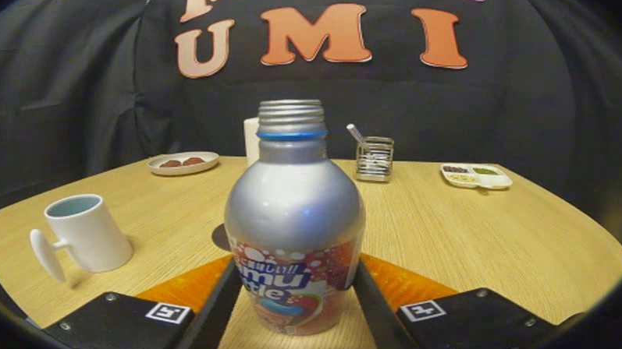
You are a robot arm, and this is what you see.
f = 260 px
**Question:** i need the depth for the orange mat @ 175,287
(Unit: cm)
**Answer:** 9.9 centimeters

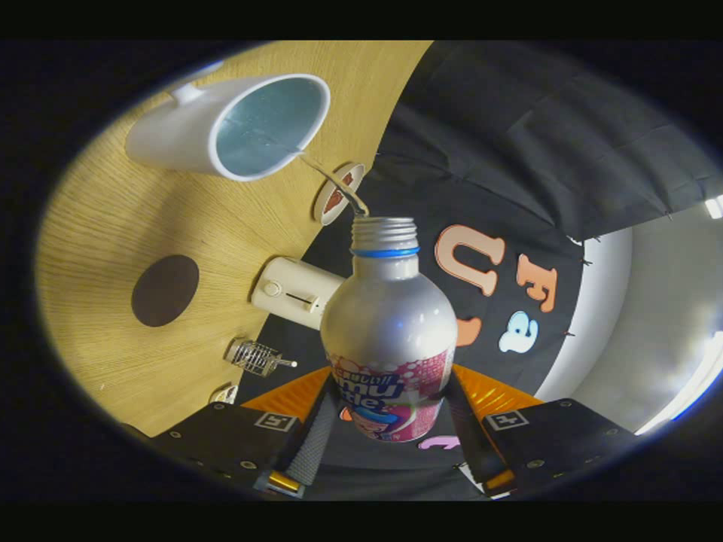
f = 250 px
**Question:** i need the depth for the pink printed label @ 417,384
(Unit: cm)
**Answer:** 9.7 centimeters

